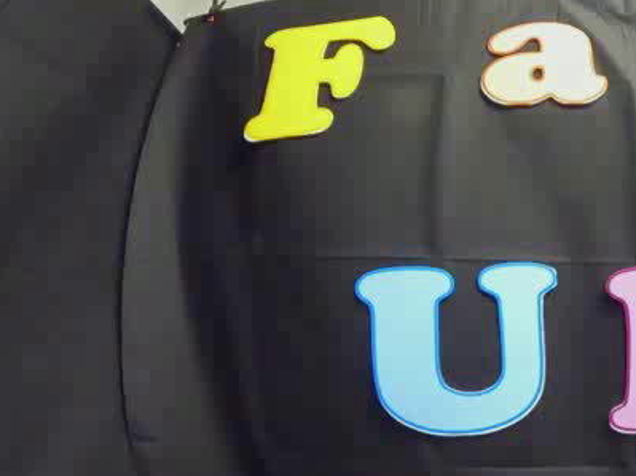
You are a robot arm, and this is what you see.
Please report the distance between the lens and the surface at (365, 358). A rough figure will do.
33 inches or so.
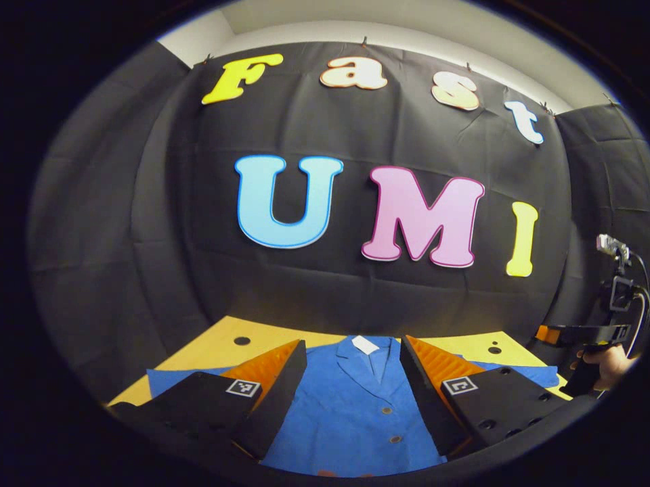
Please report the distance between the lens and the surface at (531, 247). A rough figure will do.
21 inches or so.
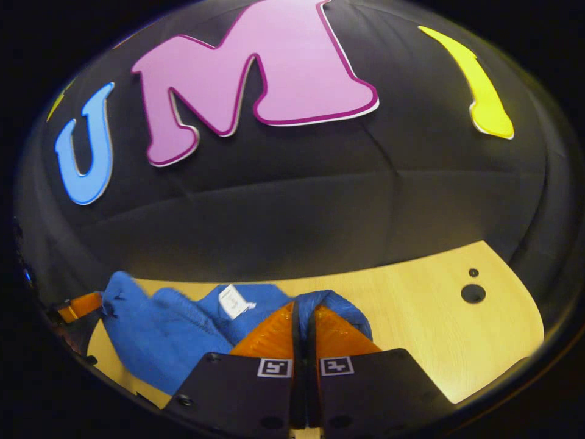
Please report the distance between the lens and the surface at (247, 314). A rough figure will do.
12 inches or so.
